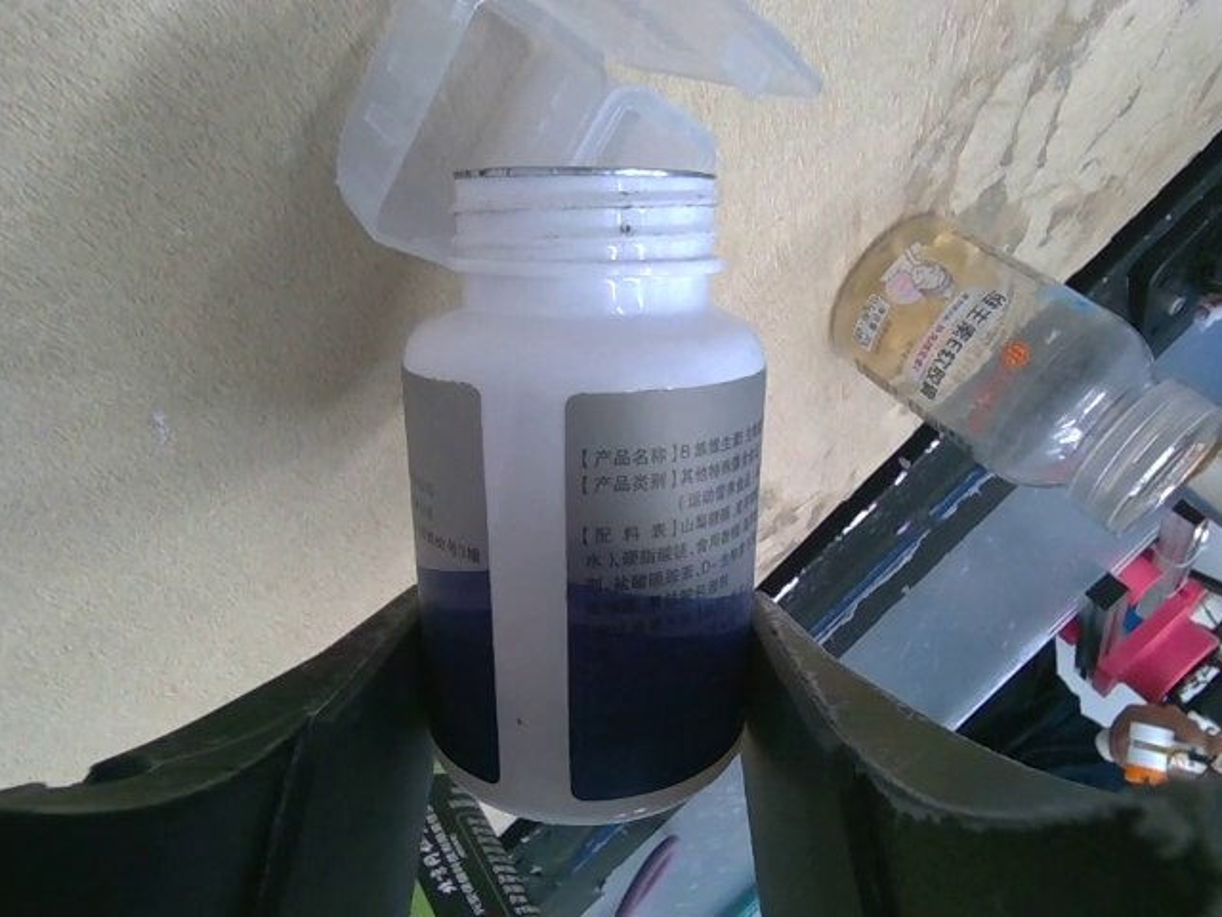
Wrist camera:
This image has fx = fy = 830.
[INFO] the container @ 1018,367 width across (mm): 47
[INFO] point-to-point distance the grey-and-dark-blue printed label @ 665,447–the container @ 1018,367 (mm): 143
[INFO] the white bottle @ 585,377 real-world length (mm): 84
[INFO] the grey-and-dark-blue printed label @ 665,447 distance from lens (mm): 98
[INFO] the white bottle @ 585,377 span across (mm): 45
[INFO] the container @ 1018,367 tip-to-tip length (mm): 99
